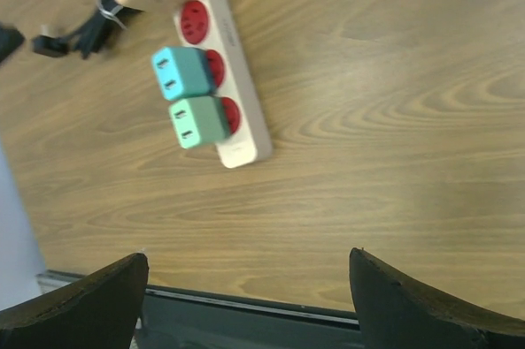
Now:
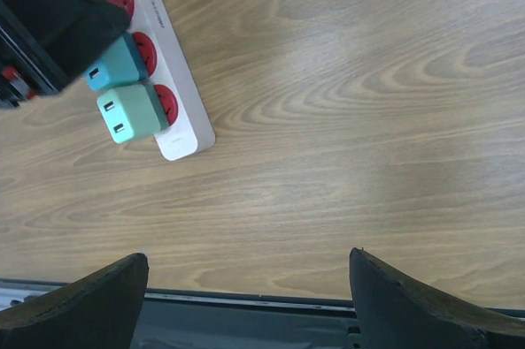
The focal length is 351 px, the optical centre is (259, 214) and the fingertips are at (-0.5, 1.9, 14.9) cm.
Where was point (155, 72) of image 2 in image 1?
[223, 86]
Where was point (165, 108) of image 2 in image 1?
[229, 118]
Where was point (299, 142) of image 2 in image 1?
[355, 156]
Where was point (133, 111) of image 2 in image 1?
[201, 120]
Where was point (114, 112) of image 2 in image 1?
[185, 120]
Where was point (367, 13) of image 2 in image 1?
[431, 34]
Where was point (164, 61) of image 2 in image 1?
[231, 76]
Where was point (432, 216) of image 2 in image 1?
[489, 237]
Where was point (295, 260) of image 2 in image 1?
[342, 272]
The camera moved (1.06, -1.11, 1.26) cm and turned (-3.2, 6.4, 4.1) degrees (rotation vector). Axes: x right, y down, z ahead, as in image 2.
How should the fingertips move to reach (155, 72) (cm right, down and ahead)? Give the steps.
Match in image 1: (223, 86)
Lens distortion: small
Corrected for the turn = (223, 86) rotated by (3.2, -6.4, -4.1) degrees = (171, 65)
Shift in x = 171 − 155 = 16 px
Pixels from centre = 171 − 259 = -88 px
Depth = (focal length × move right − pixels from centre × move ahead) ÷ shift = (351 × 1.06 − (-88) × 1.26) ÷ 16 = (372.06 − (-110.88)) ÷ 16 = 482.94 ÷ 16 = 30.2 cm
Right of the camera ≈ -9.0 cm
Down from the camera ≈ -12.4 cm
From the fingertips = (right, down, depth) − fingertips = (-9.0, -12.4, 30.2) − (-0.5, 1.9, 14.9) = (-8.5, -14.3, 15.3) cm
Between the fingers? no
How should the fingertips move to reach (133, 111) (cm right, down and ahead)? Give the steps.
Match in image 1: (201, 120)
Lens distortion: small
Corrected for the turn = (201, 120) rotated by (3.2, -6.4, -4.1) degrees = (151, 102)
Shift in x = 151 − 133 = 18 px
Pixels from centre = 151 − 259 = -108 px
Depth = (focal length × move right − pixels from centre × move ahead) ÷ shift = (351 × 1.06 − (-108) × 1.26) ÷ 18 = (372.06 − (-136.08)) ÷ 18 = 508.14 ÷ 18 = 28.2 cm
Right of the camera = (x − centre x) × depth ÷ focal length = (133 − 259) × 28.2 ÷ 351 = -10.1 cm
Down from the camera = (y − centre y) × depth ÷ focal length = (111 − 214) × 28.2 ÷ 351 = -8.3 cm
From the fingertips = (right, down, depth) − fingertips = (-10.1, -8.3, 28.2) − (-0.5, 1.9, 14.9) = (-9.6, -10.2, 13.3) cm
Between the fingers? no
